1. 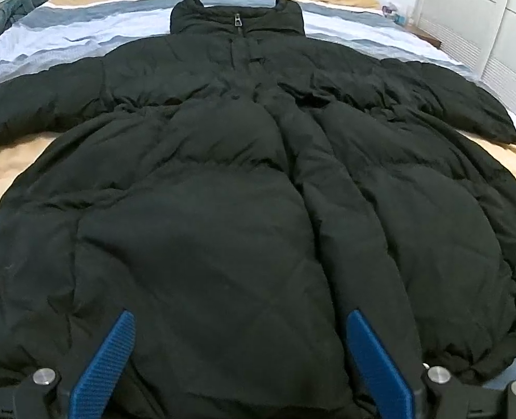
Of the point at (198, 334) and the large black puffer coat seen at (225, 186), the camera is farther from the large black puffer coat seen at (225, 186).
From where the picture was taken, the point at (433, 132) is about 13.7 in away.
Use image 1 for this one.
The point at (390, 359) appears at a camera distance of 3.0 in.
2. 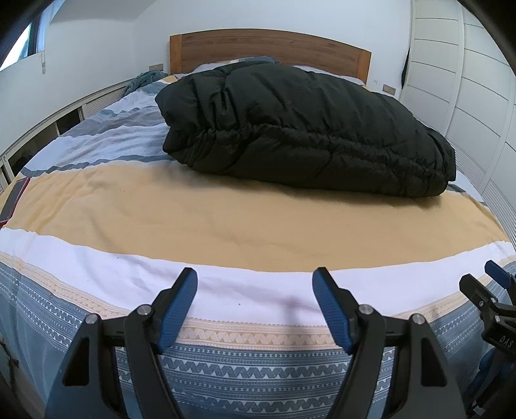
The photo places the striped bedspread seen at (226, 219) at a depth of 7.7 in.
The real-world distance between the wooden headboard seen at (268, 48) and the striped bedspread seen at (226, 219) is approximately 68.8 in.
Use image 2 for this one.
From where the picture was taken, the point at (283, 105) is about 7.6 in away.
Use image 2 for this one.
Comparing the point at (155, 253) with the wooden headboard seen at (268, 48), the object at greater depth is the wooden headboard seen at (268, 48).
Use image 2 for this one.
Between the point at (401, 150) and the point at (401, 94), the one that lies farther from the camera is the point at (401, 94).
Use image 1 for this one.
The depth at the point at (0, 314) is 5.6 in.
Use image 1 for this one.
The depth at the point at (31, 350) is 5.0 in.
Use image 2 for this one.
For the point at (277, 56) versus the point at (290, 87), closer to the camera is the point at (290, 87).
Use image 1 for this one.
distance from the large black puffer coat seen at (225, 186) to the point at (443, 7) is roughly 85.5 in
